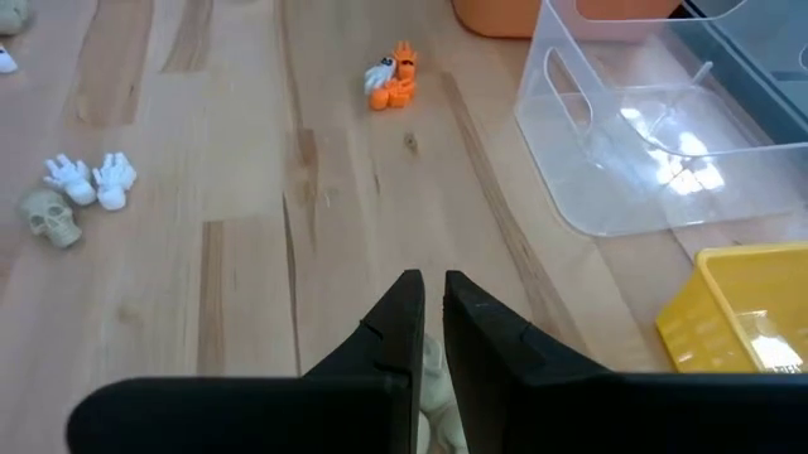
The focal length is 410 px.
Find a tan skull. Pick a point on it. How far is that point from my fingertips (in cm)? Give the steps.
Where the fingertips would meet: pixel (441, 294), depth ~ 10.9 cm
Tan skull: pixel (46, 209), depth ~ 20.1 cm
Forward = object depth - fingertip depth = 20.1 - 10.9 = 9.2 cm
Right of the fingertips ~ -18.7 cm
Down from the fingertips ~ -2.6 cm
Total distance = sqrt(forward**2 + right**2 + down**2) = sqrt(9.2**2 + (-18.7)**2 + (-2.6)**2) = 21.0 cm
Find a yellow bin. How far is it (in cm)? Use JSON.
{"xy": [734, 320], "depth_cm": 16.0}
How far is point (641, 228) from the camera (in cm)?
24.5
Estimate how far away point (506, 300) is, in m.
0.22
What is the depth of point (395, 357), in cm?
6.3
